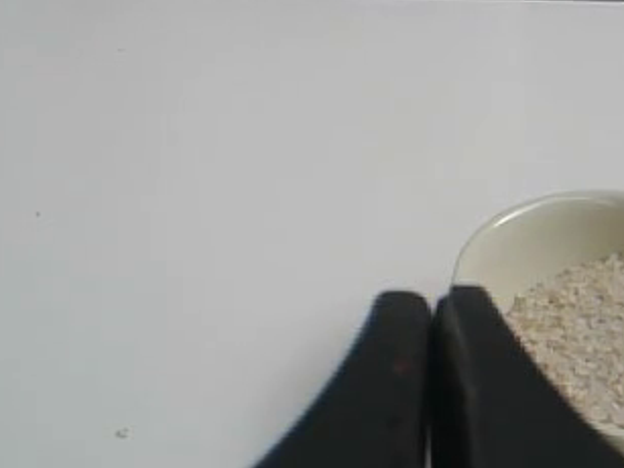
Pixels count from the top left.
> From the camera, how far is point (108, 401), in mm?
Its depth is about 374 millimetres.
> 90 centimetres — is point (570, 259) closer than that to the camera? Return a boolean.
true
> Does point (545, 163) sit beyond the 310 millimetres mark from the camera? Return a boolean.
true
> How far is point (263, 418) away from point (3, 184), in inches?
7.8 inches
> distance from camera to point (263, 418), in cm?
It's roughly 36.2 centimetres from the lens.
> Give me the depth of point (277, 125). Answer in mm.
Roughly 518 millimetres from the viewpoint.
